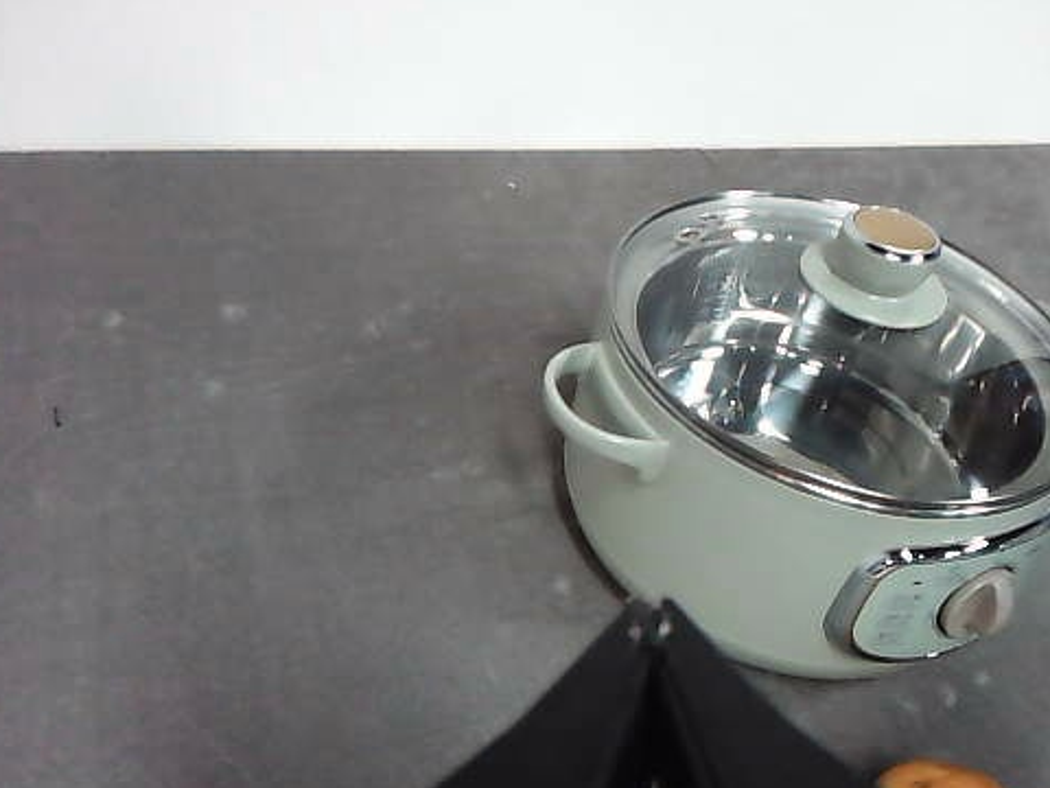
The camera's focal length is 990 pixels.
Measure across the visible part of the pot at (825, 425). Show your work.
Physical size ≈ 22.0 cm
Edges: (606, 305), (1033, 563)
Apparent size = √((1033 - 606)² + (563 - 305)²) = 499 px
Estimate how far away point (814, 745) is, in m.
0.09
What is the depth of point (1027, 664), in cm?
52.9
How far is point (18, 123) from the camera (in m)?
0.67
